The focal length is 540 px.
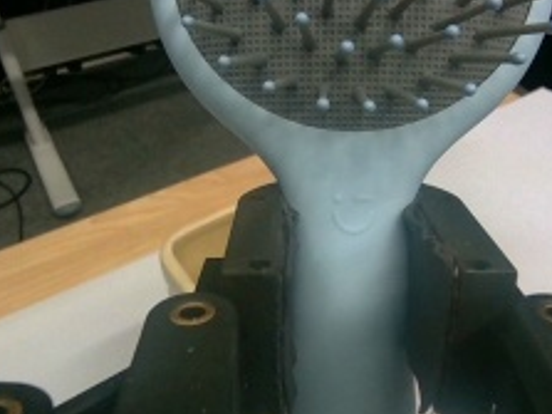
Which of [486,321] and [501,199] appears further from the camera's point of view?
[501,199]

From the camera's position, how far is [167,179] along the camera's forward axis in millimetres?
1552

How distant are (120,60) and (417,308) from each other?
223.4cm

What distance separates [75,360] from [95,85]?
5.987 ft

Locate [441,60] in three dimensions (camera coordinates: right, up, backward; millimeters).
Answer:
(26, 23, -84)

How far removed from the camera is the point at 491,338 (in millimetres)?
73

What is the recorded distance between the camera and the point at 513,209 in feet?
1.41

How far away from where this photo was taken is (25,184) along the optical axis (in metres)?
1.58

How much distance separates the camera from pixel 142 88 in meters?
1.99

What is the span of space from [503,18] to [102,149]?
5.603ft

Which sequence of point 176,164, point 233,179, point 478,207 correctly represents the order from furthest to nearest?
1. point 176,164
2. point 233,179
3. point 478,207

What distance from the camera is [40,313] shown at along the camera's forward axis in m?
0.37

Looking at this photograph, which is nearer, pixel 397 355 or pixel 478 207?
pixel 397 355

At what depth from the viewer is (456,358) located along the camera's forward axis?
0.243 ft

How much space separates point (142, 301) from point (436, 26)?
0.33m

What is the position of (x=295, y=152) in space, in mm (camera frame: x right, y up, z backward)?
(3, 9, -88)

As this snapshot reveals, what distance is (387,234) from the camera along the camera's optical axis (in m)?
0.09

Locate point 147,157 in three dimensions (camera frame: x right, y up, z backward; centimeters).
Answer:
(-38.7, 15.0, -164.3)

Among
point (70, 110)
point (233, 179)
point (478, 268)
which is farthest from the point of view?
point (70, 110)

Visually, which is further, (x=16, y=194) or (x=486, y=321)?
(x=16, y=194)

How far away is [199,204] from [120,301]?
0.13 metres

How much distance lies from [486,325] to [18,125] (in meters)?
1.99

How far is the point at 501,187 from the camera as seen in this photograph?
451 mm
